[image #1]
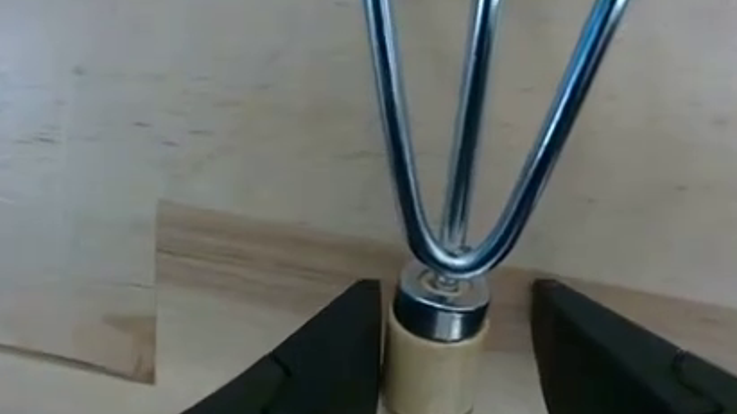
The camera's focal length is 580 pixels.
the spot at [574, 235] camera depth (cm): 9.9
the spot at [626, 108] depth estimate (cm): 9.1
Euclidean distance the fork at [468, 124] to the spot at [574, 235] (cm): 2.7
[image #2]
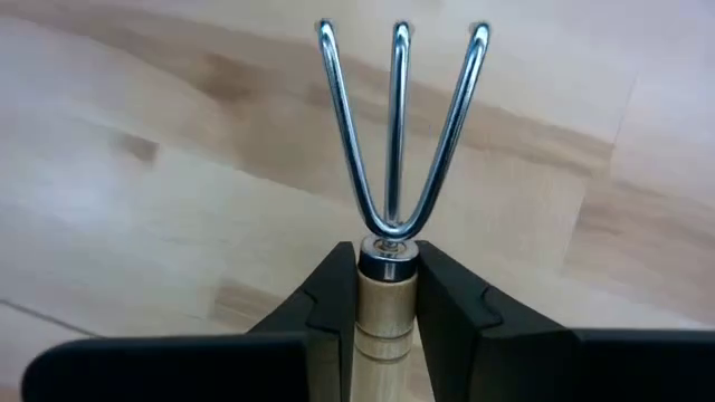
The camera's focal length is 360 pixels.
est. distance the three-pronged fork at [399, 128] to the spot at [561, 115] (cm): 8.7
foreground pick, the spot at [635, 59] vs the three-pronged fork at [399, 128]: three-pronged fork at [399, 128]
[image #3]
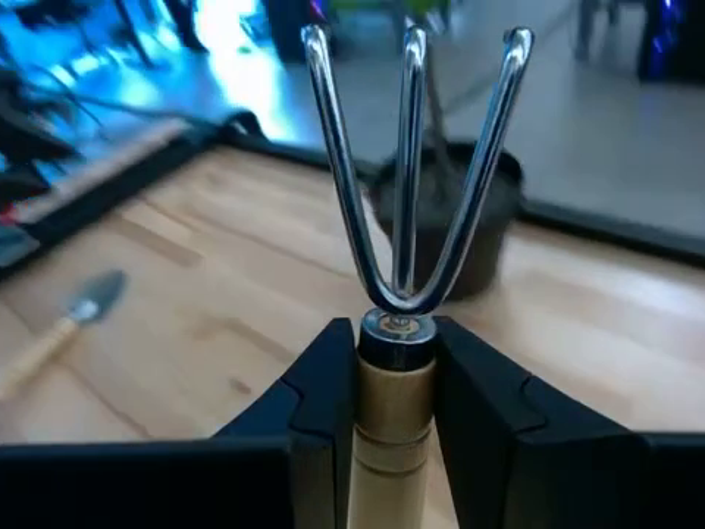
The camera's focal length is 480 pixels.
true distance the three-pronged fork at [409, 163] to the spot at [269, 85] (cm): 350.9
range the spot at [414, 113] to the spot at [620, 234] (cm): 38.4
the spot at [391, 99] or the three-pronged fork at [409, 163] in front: three-pronged fork at [409, 163]
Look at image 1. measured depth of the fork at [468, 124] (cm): 9.5
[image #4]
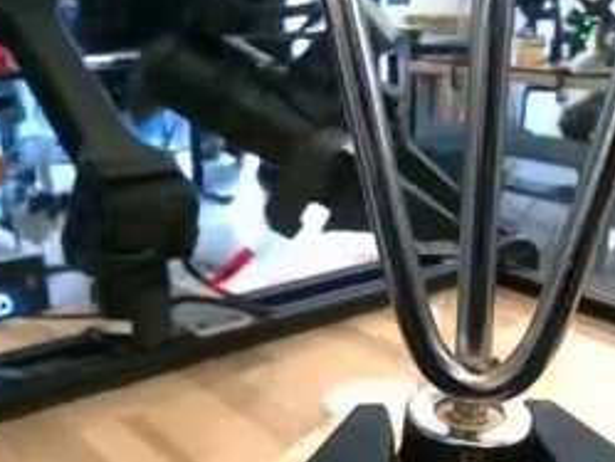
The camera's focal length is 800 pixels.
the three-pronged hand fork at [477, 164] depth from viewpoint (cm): 9.2
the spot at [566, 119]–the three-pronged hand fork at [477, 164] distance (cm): 388.9
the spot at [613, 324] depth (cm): 70.7
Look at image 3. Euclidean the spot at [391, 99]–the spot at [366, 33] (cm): 101.1
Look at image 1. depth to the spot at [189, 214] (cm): 11.1
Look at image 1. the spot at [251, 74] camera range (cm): 10.1
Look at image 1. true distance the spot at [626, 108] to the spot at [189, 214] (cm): 7.9
